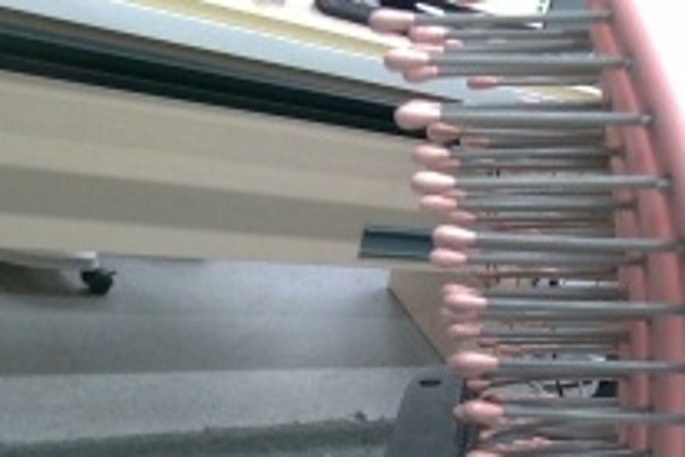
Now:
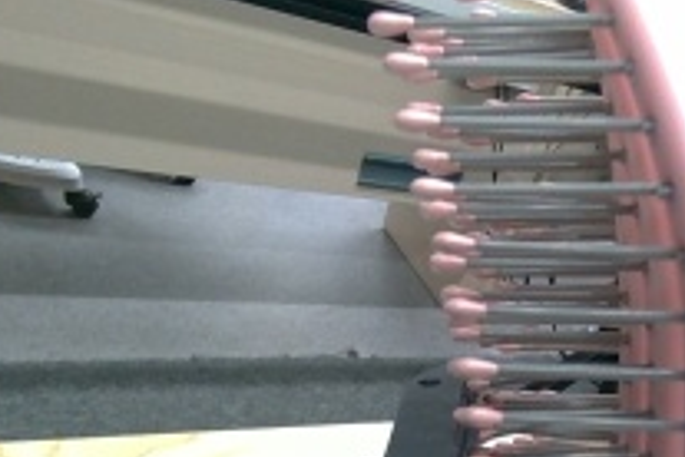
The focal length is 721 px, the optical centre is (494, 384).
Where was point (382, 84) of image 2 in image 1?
[379, 160]
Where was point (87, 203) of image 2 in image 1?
[102, 281]
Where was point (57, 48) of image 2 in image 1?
[73, 149]
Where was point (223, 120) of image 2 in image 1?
[229, 204]
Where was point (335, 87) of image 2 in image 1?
[335, 167]
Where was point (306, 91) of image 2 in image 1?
[307, 172]
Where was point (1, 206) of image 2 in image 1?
[21, 289]
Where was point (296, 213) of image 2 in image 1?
[303, 278]
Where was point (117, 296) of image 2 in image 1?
[132, 371]
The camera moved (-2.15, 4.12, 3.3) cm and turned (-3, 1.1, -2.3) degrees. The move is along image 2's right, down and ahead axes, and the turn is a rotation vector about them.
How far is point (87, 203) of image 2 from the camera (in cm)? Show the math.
In image 1: (102, 281)
Lens distortion: small
With the camera's turn undone = (102, 281) rotated by (3, -1.1, 2.3) degrees = (85, 225)
Disparity in y = 225 − 203 = 22 px
Pixels from centre = 225 − 384 = -159 px
Depth = (focal length × move down − pixels from centre × move ahead) / disparity = (721 × 4.12 − (-159) × 3.3) / 22 = (2970.52 − (-524.7)) / 22 = 3495.22 / 22 = 158.9 cm
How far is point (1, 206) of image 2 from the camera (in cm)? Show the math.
In image 1: (21, 289)
Lens distortion: small
With the camera's turn undone = (21, 289) rotated by (3, -1.1, 2.3) degrees = (2, 229)
Disparity in y = 229 − 206 = 23 px
Pixels from centre = 229 − 384 = -155 px
Depth = (focal length × move down − pixels from centre × move ahead) / disparity = (721 × 4.12 − (-155) × 3.3) / 23 = (2970.52 − (-511.5)) / 23 = 3482.02 / 23 = 151.4 cm
